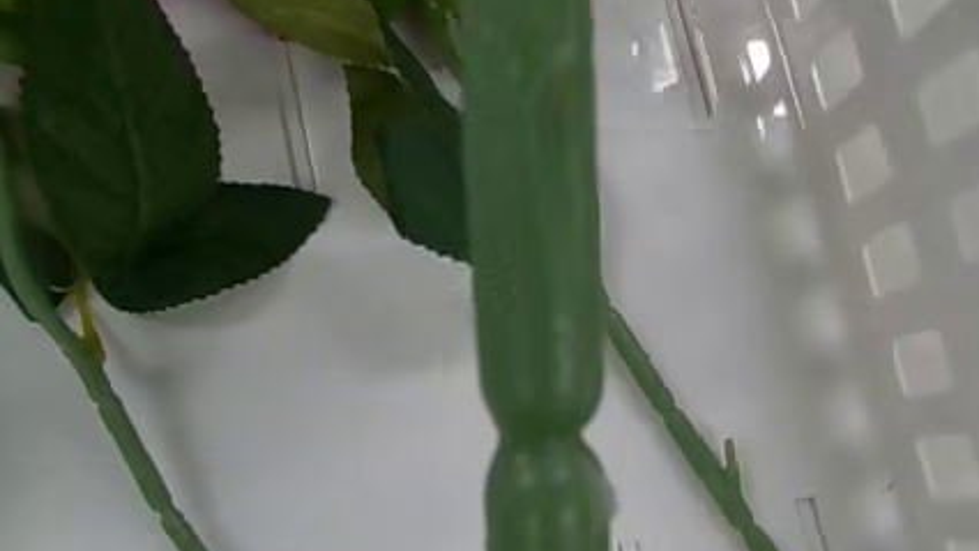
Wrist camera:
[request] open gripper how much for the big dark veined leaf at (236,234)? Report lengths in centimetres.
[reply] 1.9
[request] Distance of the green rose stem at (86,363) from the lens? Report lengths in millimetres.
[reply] 212
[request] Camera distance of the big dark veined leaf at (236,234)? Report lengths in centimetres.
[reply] 21.9
